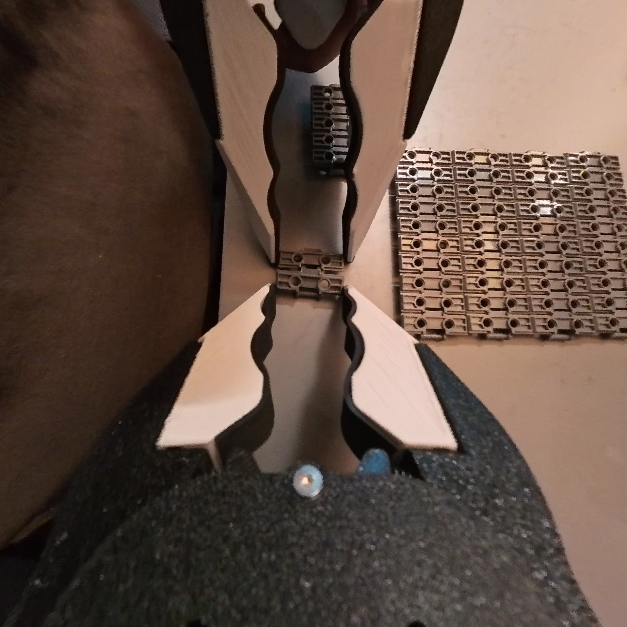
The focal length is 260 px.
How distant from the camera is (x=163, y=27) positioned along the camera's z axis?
0.172 m

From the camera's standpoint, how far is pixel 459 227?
0.162 meters

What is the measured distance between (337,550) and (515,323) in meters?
0.162

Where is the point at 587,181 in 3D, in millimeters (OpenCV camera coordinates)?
(179, -86, 172)

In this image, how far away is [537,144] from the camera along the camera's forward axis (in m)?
0.184

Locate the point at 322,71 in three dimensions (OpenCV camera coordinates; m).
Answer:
(0.006, -0.171, 0.185)

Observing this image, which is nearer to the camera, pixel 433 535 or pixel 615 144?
pixel 433 535

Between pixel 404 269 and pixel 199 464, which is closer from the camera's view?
pixel 199 464

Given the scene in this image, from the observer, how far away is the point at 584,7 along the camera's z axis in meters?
0.209

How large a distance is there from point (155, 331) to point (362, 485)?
126 millimetres

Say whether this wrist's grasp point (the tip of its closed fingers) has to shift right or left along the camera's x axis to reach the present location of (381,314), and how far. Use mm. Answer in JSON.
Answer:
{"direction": "right", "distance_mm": 29}

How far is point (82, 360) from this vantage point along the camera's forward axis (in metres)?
0.114

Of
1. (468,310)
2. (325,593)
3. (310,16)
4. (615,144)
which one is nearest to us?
(325,593)

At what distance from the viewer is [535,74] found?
0.195m

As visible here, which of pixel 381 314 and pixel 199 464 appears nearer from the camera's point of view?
pixel 199 464

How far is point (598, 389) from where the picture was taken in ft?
0.508

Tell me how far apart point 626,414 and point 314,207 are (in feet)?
0.726

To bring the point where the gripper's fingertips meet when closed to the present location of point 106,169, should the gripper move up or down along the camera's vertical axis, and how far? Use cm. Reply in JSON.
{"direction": "up", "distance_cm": 5.5}

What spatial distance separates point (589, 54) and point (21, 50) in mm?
354

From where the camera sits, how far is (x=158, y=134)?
147 mm

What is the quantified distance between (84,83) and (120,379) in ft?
0.465

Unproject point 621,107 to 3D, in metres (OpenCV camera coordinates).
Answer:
(0.227, -0.151, 0.193)

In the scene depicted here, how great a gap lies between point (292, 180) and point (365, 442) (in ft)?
0.518

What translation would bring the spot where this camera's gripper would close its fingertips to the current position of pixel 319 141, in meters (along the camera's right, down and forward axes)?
(0.004, -0.095, 0.015)

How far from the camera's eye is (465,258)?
6.26 inches

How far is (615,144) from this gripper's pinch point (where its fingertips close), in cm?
24.2

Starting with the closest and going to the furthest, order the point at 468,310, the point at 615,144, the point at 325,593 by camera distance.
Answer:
the point at 325,593
the point at 468,310
the point at 615,144
